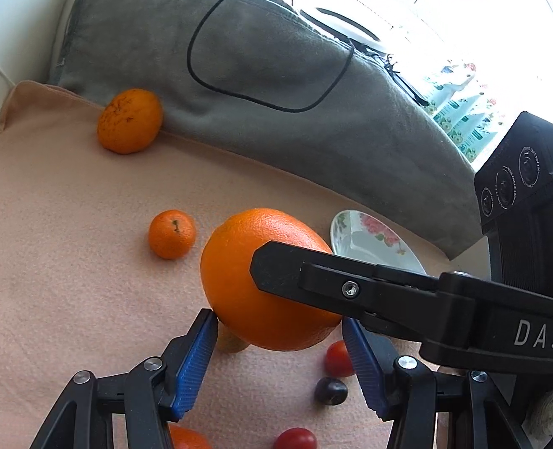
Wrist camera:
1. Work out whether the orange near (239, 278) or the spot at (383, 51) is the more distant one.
the spot at (383, 51)
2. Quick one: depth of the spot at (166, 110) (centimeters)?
26 centimeters
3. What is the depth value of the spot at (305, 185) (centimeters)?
34 centimeters
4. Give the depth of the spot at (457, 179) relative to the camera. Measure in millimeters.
352 millimeters
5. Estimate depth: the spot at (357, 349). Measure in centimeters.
9 centimeters
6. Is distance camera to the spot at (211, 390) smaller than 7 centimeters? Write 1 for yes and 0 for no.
0
